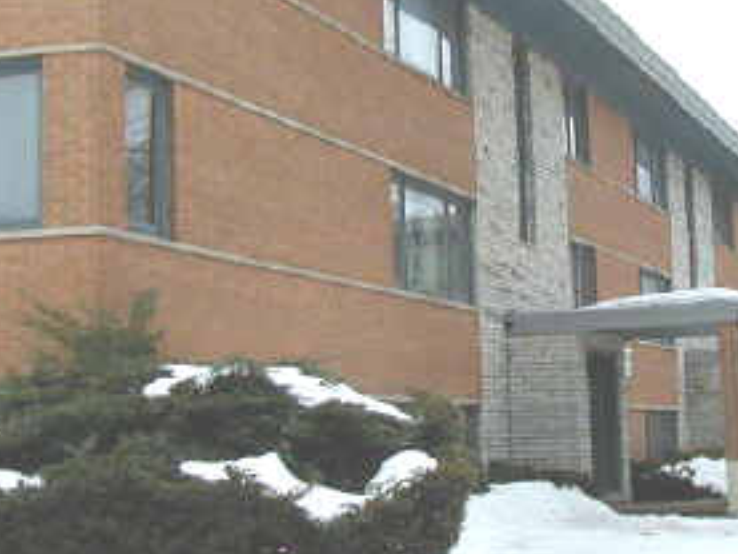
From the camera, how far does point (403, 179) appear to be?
21171mm

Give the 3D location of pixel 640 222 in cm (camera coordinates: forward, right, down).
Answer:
(3285, 517, -103)

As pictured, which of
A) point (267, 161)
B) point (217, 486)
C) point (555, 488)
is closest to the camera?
point (217, 486)

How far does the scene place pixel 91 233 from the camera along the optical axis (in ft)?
46.1

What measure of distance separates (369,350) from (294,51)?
3556 mm

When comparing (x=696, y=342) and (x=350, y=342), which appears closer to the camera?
(x=350, y=342)

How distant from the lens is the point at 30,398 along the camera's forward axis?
42.1 feet

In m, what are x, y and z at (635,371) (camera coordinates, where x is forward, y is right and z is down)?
(30.71, 4.72, 1.68)

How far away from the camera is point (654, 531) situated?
754 inches

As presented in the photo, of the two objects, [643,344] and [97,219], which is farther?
[643,344]

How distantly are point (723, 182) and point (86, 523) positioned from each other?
33154 millimetres

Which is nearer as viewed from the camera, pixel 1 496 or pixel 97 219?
pixel 1 496

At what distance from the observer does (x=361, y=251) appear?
1951 centimetres

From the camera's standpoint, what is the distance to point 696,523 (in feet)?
66.9

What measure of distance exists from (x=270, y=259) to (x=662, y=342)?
688 inches

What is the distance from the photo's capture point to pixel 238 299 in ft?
53.8

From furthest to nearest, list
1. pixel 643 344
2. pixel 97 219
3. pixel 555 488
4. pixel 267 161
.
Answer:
pixel 643 344
pixel 555 488
pixel 267 161
pixel 97 219

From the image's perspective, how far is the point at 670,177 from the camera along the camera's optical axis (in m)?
36.1

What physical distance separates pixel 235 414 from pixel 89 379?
4.00 ft

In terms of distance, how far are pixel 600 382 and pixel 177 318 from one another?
14214mm

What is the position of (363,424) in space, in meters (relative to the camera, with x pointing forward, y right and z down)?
(12.60, -0.04, 1.06)

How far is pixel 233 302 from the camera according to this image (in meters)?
16.3

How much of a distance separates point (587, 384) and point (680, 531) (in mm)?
7181
